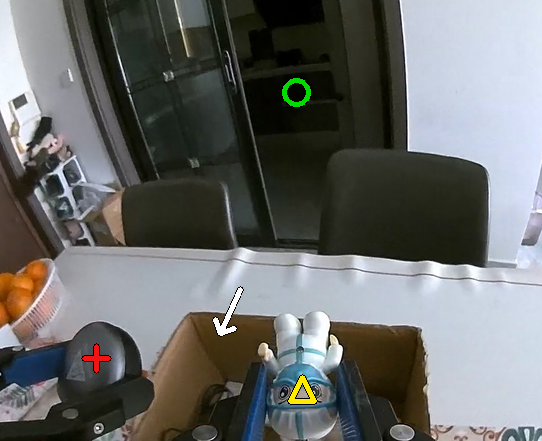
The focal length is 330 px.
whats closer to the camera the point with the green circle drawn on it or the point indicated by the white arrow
The point indicated by the white arrow
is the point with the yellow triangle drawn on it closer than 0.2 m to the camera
Yes
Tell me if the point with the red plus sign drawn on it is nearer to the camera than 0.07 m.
No
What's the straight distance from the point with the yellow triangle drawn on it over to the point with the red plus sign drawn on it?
0.100 m
